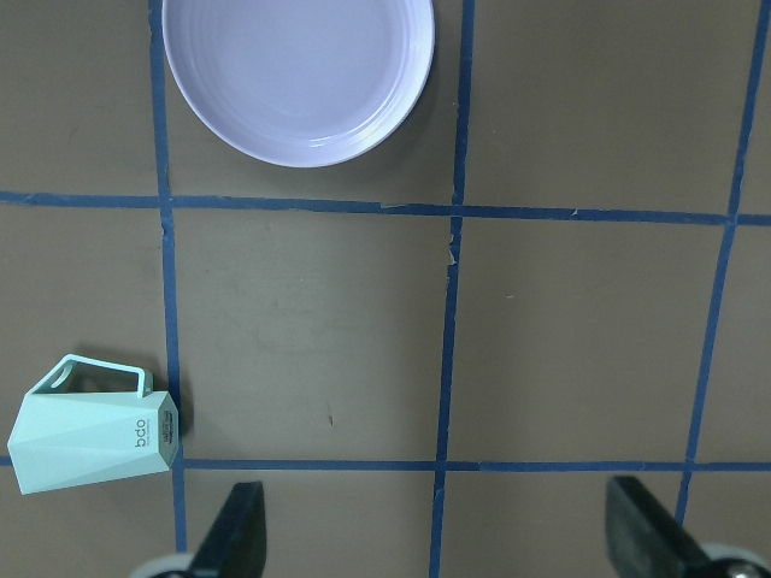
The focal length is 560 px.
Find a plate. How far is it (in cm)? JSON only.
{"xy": [304, 83], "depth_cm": 44.2}
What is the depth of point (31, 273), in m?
0.467
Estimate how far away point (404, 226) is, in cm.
47.4
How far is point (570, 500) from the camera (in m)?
0.540
